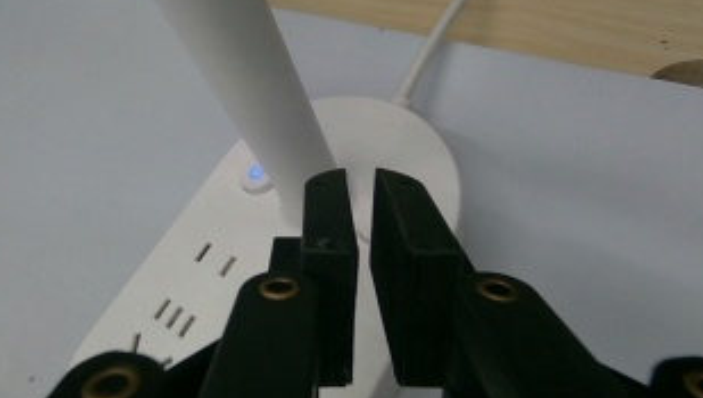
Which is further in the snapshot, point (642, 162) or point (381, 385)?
point (642, 162)

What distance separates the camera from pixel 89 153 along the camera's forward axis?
0.264m

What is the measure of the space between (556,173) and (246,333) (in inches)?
6.58

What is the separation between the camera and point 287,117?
5.12 inches

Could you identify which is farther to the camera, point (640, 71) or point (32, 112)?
point (32, 112)

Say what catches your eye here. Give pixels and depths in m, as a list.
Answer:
- stem (219,37): 0.103 m

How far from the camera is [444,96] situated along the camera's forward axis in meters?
0.228

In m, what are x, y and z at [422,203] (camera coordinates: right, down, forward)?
(0.012, 0.001, 0.088)

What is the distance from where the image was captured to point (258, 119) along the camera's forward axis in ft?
0.414

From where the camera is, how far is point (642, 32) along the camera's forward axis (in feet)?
0.815

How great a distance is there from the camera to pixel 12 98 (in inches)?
12.17

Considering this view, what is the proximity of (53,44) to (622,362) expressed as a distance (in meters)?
0.378

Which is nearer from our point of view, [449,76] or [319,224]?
[319,224]

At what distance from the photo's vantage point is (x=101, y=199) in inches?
9.59

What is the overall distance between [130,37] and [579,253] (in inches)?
11.41

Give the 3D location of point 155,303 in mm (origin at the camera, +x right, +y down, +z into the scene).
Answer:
(-69, 37, 171)

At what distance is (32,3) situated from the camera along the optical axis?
370 mm

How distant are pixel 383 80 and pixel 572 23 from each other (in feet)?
0.348
